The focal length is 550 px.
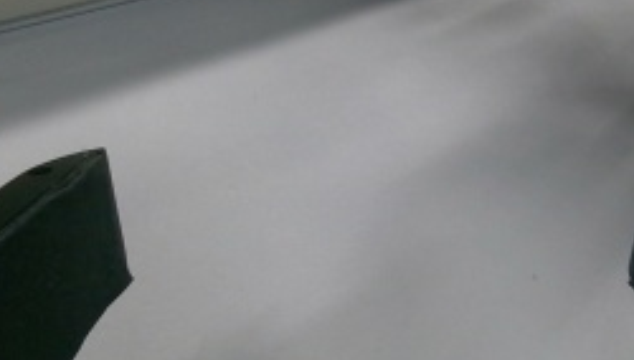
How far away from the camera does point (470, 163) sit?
200mm

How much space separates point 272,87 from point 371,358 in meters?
0.108

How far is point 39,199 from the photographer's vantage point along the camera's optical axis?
2.97 inches

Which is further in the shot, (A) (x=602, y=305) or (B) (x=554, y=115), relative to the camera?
(B) (x=554, y=115)

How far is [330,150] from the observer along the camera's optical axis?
19.0 cm

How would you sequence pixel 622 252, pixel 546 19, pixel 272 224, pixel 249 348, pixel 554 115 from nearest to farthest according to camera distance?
pixel 249 348, pixel 272 224, pixel 622 252, pixel 554 115, pixel 546 19

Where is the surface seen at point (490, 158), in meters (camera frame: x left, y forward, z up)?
(-0.065, 0.204, 0.008)

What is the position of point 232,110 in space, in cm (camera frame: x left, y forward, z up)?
(2.9, 19.4, 2.4)

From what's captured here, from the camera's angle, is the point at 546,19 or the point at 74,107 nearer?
the point at 74,107

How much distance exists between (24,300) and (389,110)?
160mm

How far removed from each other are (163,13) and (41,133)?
77 mm

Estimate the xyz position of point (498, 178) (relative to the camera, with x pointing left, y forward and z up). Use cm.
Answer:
(-6.6, 19.7, 0.0)

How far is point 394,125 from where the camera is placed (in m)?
0.205

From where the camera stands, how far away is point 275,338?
0.141 metres

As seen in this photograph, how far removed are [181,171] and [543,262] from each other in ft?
0.391

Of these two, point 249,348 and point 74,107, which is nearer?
point 249,348

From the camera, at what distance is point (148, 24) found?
0.707ft

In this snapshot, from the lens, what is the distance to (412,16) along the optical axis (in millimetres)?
258

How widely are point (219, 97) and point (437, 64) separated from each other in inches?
3.85

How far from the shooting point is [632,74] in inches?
10.48

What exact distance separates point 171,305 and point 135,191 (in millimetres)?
39

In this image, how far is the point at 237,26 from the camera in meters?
0.226

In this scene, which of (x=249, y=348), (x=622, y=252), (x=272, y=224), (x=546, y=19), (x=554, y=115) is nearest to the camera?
(x=249, y=348)
